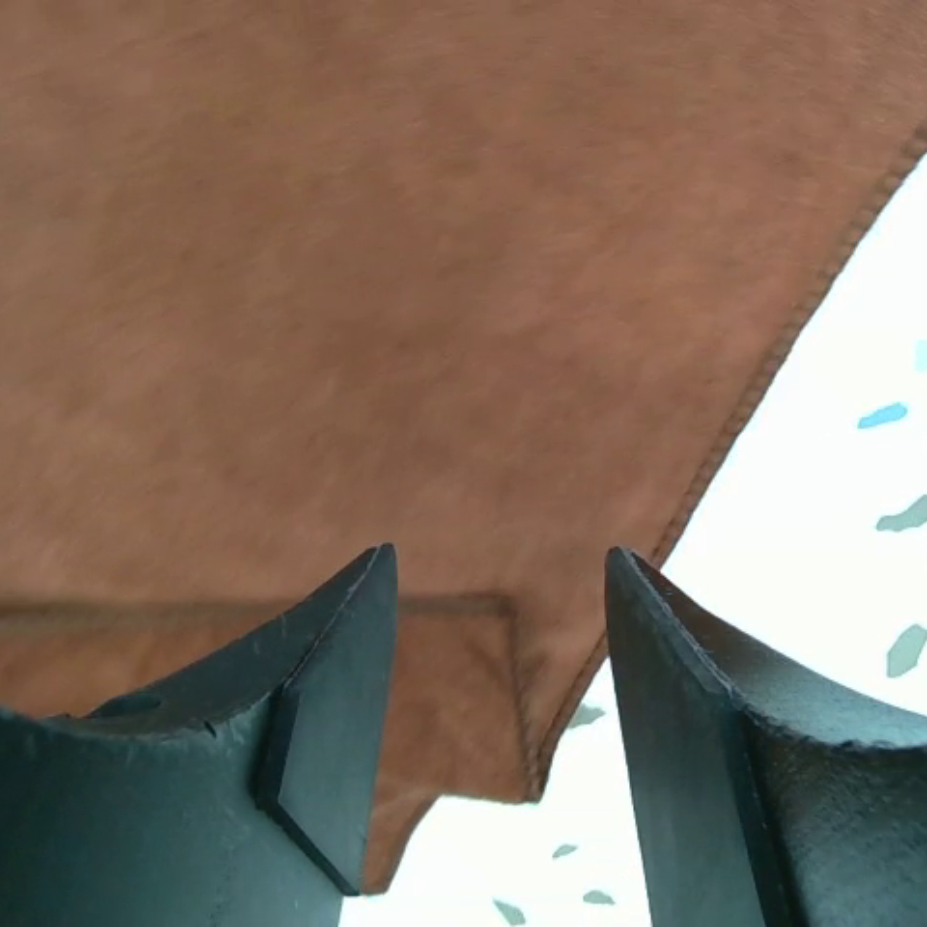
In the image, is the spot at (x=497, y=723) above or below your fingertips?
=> below
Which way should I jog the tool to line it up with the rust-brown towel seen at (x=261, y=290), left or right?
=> left
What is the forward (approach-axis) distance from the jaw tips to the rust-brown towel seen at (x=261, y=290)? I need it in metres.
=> 0.077
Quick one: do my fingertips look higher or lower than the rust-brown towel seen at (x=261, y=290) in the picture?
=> lower
